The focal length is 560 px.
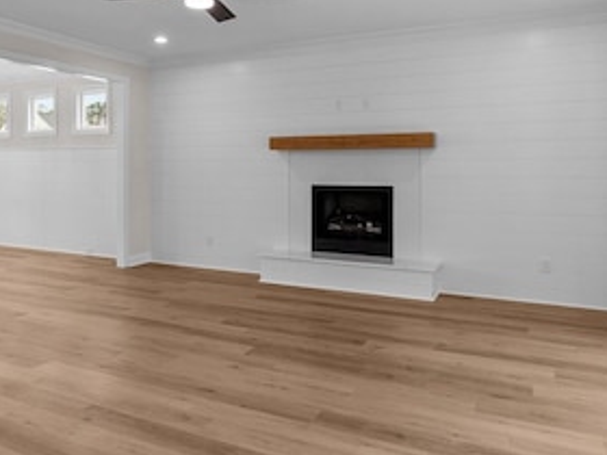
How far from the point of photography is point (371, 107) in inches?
233

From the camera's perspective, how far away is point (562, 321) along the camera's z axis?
194 inches

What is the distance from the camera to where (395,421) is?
294 cm

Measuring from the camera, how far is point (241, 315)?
4821 mm

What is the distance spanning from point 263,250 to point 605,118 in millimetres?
3629

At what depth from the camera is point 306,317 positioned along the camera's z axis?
4.81 metres

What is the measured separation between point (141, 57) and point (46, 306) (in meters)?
3.40

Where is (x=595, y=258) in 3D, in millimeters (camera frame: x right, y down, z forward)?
(2536, 240, 5331)

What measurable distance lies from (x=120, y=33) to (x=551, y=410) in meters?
4.93

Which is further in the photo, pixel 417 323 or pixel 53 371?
pixel 417 323

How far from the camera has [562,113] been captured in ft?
17.3

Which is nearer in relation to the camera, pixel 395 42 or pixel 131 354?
pixel 131 354

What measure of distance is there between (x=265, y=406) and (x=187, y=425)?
0.45 meters

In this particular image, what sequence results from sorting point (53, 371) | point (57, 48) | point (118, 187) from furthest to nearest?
point (118, 187)
point (57, 48)
point (53, 371)

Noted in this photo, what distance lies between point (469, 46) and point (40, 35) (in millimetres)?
4316

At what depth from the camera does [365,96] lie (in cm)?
594

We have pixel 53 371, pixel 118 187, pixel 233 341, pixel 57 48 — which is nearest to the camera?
pixel 53 371

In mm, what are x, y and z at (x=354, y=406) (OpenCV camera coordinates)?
(243, 927, 3095)

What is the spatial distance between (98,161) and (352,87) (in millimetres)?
3772

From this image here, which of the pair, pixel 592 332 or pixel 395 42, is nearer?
pixel 592 332

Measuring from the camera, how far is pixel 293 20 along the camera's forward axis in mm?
5182

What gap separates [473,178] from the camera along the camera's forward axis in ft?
18.5

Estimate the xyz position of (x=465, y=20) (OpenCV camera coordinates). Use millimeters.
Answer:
(1501, -1992, 5339)
